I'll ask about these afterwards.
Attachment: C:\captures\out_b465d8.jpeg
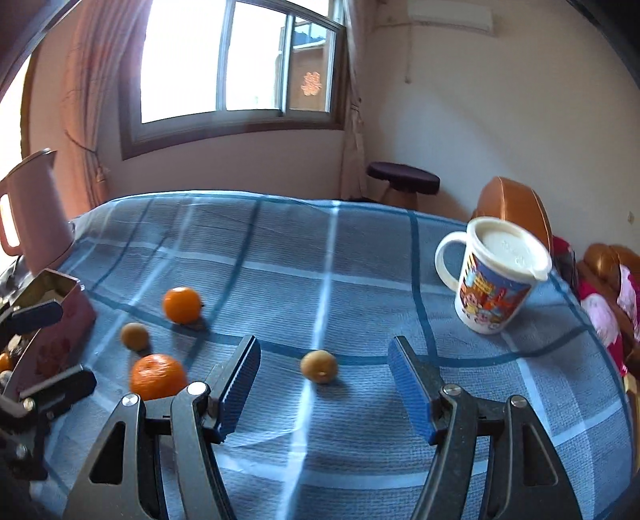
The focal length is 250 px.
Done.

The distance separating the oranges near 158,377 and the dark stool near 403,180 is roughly 187.4 cm.
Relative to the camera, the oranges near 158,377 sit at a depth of 12.5 cm.
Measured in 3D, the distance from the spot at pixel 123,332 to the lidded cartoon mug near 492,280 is 33.2 cm.
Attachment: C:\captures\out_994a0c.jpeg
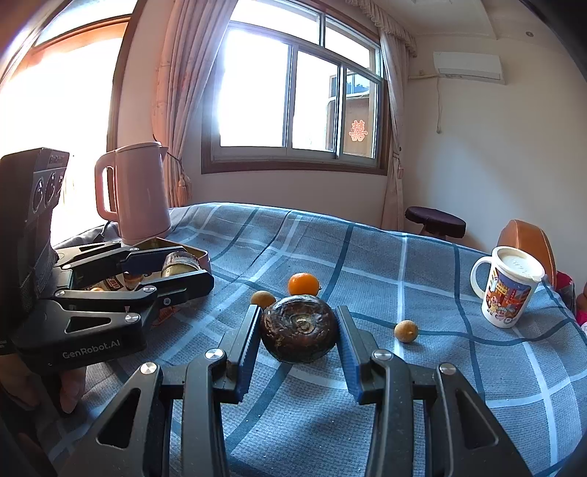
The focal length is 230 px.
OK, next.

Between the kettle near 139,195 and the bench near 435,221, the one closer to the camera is the kettle.
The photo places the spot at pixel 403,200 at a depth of 231.9 cm.
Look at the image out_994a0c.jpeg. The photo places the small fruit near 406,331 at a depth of 21.0 cm.
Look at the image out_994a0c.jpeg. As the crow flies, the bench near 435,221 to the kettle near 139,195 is 195.6 cm.
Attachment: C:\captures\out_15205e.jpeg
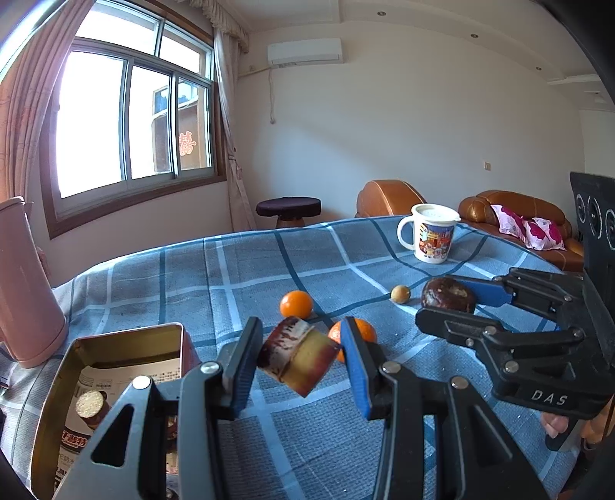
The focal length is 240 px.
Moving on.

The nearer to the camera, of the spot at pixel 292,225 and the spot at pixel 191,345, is the spot at pixel 191,345.
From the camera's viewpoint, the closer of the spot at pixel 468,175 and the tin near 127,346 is the tin near 127,346.
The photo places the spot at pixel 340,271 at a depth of 38.5 cm.
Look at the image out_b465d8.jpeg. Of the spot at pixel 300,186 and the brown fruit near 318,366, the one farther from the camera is the spot at pixel 300,186.
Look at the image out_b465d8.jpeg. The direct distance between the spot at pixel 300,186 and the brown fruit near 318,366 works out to 186.7 cm.
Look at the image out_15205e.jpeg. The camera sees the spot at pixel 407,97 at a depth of 183.1 cm.
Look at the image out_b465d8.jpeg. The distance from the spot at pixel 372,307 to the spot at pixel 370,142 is 236.8 cm.
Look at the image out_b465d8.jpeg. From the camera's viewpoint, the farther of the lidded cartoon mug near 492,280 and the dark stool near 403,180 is the dark stool.
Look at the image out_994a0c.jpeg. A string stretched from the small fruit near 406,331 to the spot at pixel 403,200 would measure 247.8 cm.
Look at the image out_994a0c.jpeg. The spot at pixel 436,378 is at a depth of 6.1 cm.
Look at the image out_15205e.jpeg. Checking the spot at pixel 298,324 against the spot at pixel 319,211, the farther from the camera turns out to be the spot at pixel 319,211.
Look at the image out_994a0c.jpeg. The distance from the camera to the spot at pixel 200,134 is 102.9 cm.
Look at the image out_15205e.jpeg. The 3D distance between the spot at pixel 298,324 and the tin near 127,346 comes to 20.4 cm.
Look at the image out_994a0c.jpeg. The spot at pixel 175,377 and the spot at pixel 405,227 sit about 248.2 cm from each other.
